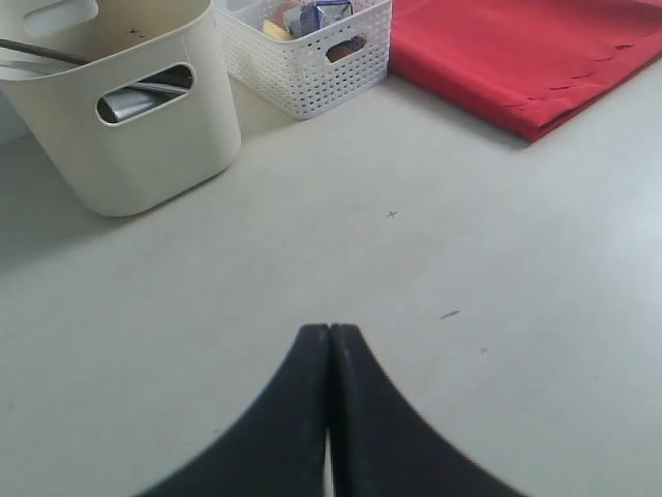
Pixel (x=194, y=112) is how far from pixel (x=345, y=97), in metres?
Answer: ~0.181 metres
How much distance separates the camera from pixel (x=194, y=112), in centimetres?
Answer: ~43.6 centimetres
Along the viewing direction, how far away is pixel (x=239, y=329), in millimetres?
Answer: ~357 millimetres
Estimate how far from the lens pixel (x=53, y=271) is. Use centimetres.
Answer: ~42.4 centimetres
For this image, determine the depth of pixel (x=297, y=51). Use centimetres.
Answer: ~48.2 centimetres
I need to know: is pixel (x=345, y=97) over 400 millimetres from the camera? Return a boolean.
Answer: true
